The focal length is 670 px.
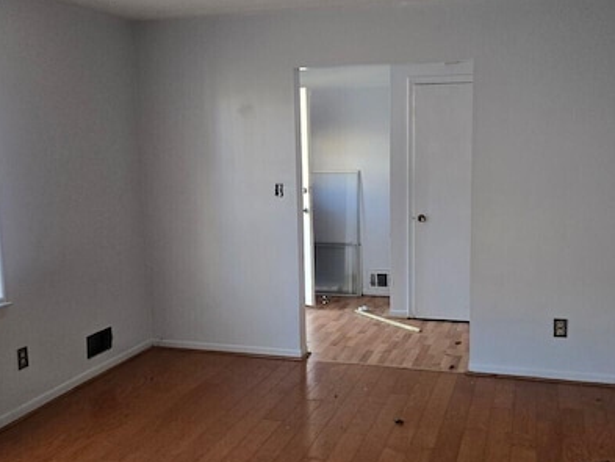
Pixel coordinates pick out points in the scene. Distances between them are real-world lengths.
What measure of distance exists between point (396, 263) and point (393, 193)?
59 centimetres

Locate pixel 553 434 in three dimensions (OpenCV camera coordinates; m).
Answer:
(1.21, 1.01, 3.22)

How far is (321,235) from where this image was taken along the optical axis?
653 centimetres

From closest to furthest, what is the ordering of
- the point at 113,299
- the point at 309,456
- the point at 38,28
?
the point at 309,456, the point at 38,28, the point at 113,299

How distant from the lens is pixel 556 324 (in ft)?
12.7

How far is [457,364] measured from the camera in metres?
4.30

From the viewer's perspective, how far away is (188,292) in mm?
4708

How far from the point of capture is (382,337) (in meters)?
4.98

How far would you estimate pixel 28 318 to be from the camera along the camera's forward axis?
3.69m

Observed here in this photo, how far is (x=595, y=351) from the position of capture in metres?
3.82

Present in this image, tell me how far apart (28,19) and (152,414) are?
2.22 meters

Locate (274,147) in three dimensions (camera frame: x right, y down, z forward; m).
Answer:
(-0.21, -0.54, 4.33)

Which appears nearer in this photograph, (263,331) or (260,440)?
(260,440)

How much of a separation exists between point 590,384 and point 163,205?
2988 mm

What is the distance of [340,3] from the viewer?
393cm

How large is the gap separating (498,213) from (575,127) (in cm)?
65

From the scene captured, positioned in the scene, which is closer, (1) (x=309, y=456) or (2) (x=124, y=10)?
(1) (x=309, y=456)

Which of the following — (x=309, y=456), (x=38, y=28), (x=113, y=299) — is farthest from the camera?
(x=113, y=299)

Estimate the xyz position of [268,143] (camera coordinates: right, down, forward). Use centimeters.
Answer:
(-25, -57, 434)

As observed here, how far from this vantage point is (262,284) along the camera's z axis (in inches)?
177

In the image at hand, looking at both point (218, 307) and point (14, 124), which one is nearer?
point (14, 124)

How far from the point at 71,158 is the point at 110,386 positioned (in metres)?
1.38

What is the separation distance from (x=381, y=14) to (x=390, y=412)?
231cm
